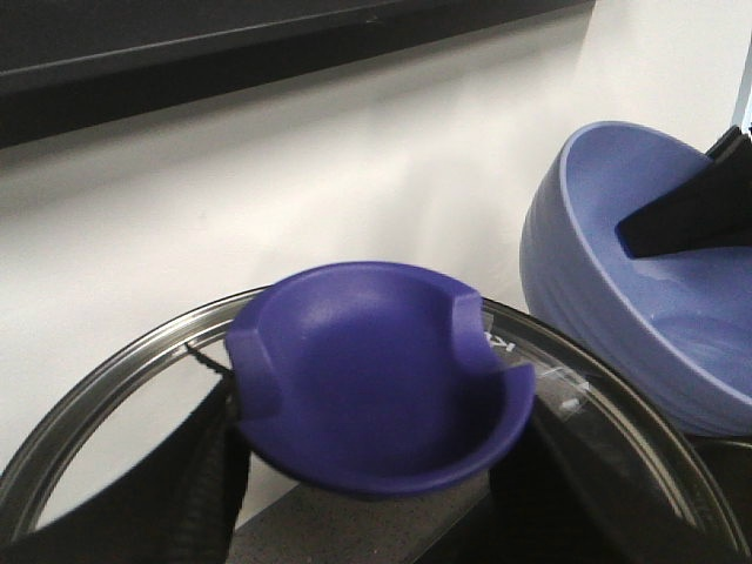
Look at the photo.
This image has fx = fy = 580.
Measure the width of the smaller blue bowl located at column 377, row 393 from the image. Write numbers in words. Five centimetres
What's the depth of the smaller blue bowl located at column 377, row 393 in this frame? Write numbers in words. Eleven centimetres
